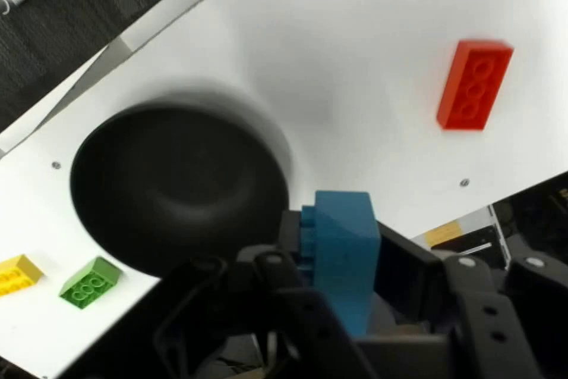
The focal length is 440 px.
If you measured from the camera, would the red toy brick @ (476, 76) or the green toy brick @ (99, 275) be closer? red toy brick
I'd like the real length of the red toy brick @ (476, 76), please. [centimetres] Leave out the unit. 6.6
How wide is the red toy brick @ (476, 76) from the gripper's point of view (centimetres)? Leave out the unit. 3.7
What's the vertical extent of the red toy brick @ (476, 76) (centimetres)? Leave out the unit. 2.5
